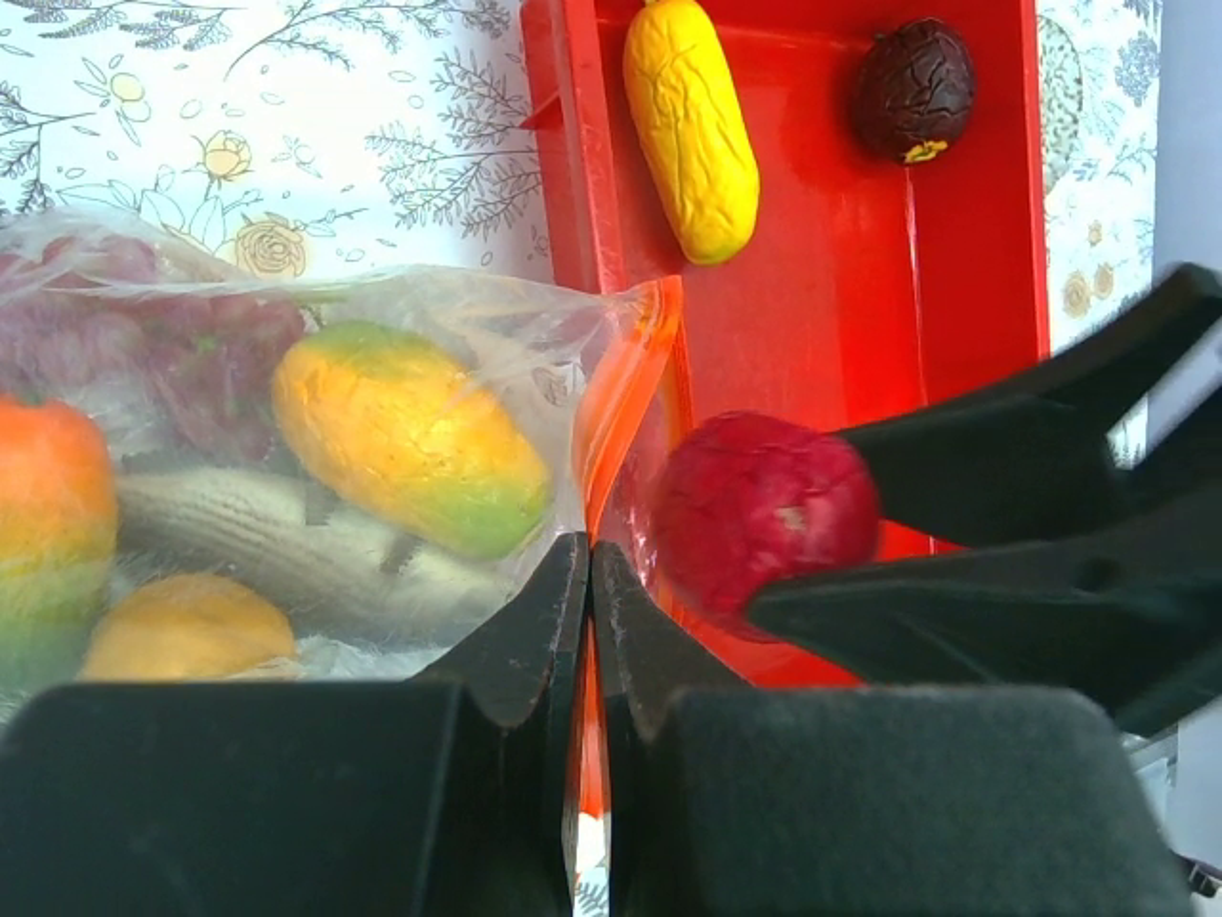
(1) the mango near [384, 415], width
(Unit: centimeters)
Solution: 6.0 centimeters
